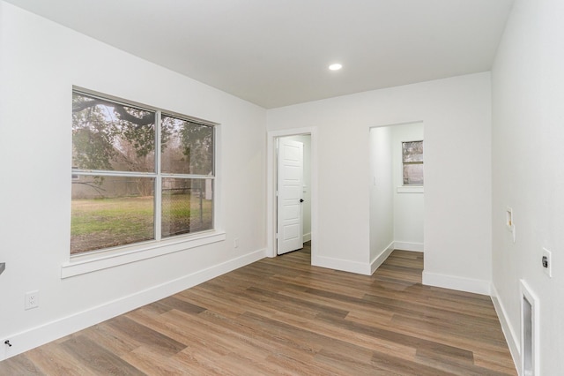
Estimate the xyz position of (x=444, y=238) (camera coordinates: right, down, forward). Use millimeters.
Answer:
(1987, 619, 3418)

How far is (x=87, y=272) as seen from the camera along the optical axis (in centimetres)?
247

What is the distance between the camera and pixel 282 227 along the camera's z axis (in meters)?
5.00

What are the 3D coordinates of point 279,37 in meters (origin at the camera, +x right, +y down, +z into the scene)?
(-0.02, -1.34, 2.50)

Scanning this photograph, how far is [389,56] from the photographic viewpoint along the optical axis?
9.36ft

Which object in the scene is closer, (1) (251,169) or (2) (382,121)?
(2) (382,121)

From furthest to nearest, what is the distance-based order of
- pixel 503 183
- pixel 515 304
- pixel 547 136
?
pixel 503 183 → pixel 515 304 → pixel 547 136

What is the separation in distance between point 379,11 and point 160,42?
6.32 ft

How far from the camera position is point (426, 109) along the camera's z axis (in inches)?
139

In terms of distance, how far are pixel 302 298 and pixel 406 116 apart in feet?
8.59

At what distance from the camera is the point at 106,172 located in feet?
8.98

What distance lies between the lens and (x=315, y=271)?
13.3ft

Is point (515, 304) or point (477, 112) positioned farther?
point (477, 112)

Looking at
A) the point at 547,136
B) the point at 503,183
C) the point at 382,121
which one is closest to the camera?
the point at 547,136

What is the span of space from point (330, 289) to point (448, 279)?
1426 mm

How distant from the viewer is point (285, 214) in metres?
5.04

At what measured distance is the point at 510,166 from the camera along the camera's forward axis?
2127mm

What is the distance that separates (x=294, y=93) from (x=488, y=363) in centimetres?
349

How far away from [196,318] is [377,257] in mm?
2799

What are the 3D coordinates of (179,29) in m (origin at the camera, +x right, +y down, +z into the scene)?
(-0.88, -1.35, 2.38)

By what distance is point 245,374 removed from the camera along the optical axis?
6.04ft

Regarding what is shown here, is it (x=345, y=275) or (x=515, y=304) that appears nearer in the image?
(x=515, y=304)

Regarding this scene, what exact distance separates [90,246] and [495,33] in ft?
13.6
